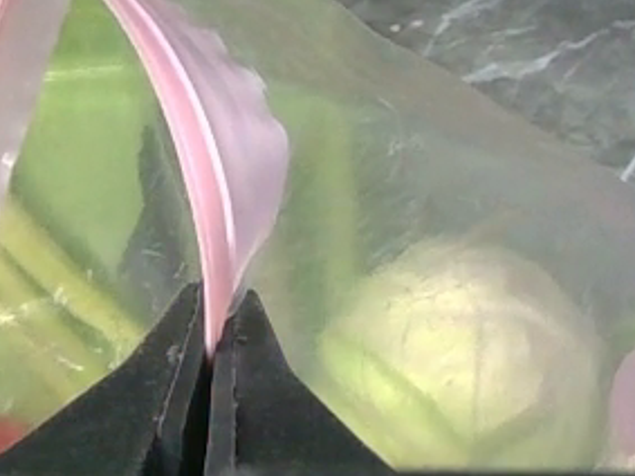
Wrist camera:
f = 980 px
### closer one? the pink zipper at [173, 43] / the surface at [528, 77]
the pink zipper at [173, 43]

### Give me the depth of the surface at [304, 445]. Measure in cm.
8.6 cm

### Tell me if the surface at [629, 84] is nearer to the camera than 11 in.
no

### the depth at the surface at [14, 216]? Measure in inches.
8.3 in

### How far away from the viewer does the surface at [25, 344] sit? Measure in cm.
21.7 cm

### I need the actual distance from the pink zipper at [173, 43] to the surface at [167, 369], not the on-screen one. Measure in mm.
59 mm

